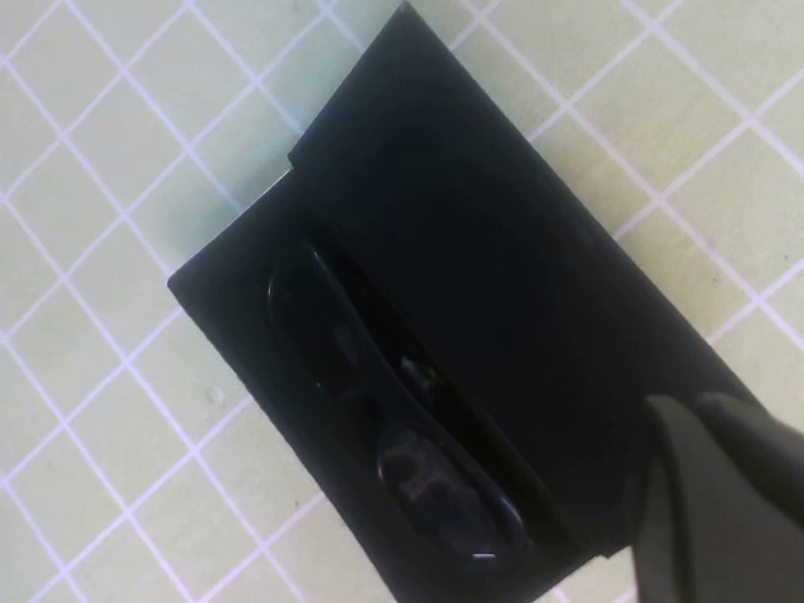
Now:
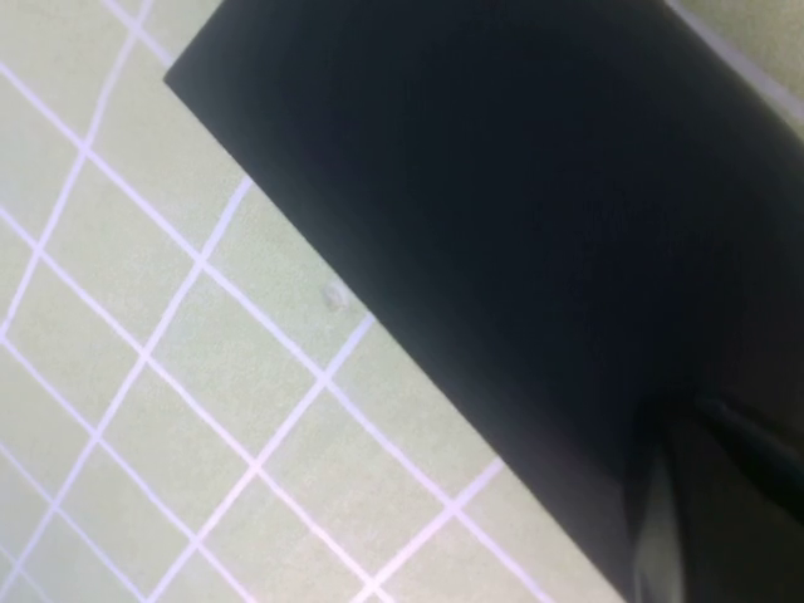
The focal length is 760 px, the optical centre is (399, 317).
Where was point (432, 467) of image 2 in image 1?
[255, 517]
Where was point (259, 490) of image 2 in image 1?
[126, 531]
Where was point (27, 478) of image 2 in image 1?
out of view
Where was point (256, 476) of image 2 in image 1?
[126, 520]
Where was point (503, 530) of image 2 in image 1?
[293, 564]
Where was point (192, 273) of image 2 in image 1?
[118, 368]
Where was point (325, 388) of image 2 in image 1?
[193, 458]
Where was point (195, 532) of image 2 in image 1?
[65, 563]
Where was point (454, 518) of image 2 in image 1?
[262, 554]
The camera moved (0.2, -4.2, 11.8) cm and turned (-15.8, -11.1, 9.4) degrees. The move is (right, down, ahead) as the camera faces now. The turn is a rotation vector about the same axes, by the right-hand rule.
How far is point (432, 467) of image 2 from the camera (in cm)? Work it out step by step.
In image 1: (255, 517)
Lens distortion: small
With the camera's turn undone = (255, 517) rotated by (15.8, 11.1, -9.4) degrees = (423, 310)
Disparity in y = 310 - 467 = -157 px
Pixels from centre = 310 - 317 = -7 px
Depth = (focal length * move down - pixels from centre * move ahead) / disparity = (760 * (-4.2) - (-7) * 11.8) / (-157) = (-3192 - (-82.6)) / (-157) = -3109.4 / (-157) = 19.8 cm
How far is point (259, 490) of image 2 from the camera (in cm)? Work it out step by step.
In image 1: (126, 531)
Lens distortion: small
With the camera's turn undone = (126, 531) rotated by (15.8, 11.1, -9.4) degrees = (310, 338)
Disparity in y = 338 - 490 = -152 px
Pixels from centre = 338 - 317 = 21 px
Depth = (focal length * move down - pixels from centre * move ahead) / disparity = (760 * (-4.2) - 21 * 11.8) / (-152) = (-3192 - 247.8) / (-152) = -3439.8 / (-152) = 22.6 cm
